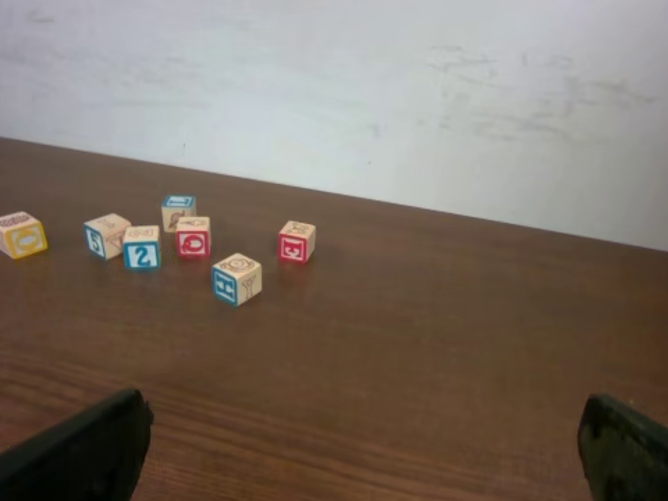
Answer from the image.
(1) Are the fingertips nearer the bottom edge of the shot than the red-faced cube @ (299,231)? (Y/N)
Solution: Y
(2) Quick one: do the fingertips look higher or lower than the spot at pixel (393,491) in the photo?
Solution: Higher
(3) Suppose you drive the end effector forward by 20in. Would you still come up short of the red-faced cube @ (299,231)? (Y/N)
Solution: N
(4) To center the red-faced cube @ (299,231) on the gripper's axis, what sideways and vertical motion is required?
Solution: Left 2.6in, down 4.2in
